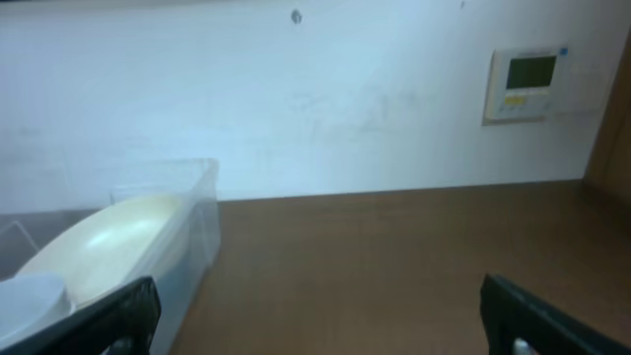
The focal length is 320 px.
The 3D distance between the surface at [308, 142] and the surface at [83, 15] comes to 0.431 meters.
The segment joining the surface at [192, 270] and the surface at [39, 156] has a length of 0.477 meters.
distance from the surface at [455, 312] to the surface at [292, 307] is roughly 0.189 meters
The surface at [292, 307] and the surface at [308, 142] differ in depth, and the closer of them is the surface at [292, 307].
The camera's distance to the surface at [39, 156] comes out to 0.626 meters.
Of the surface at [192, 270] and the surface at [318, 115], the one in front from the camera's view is the surface at [192, 270].
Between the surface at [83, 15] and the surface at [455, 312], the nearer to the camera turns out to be the surface at [455, 312].
